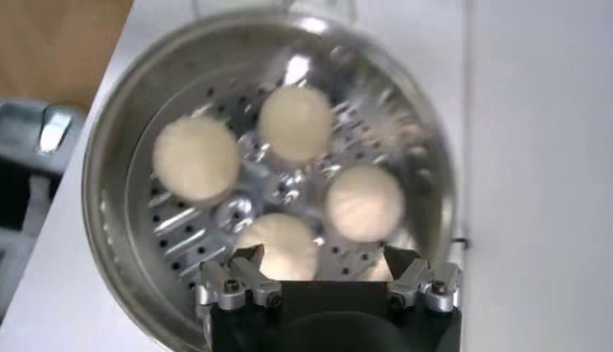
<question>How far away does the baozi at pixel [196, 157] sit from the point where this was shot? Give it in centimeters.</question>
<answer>27.3 centimeters.</answer>
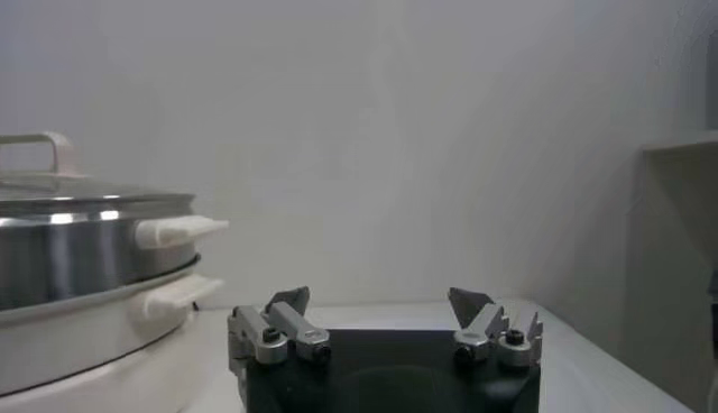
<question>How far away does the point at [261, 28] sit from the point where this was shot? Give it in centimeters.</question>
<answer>66.7 centimeters.</answer>
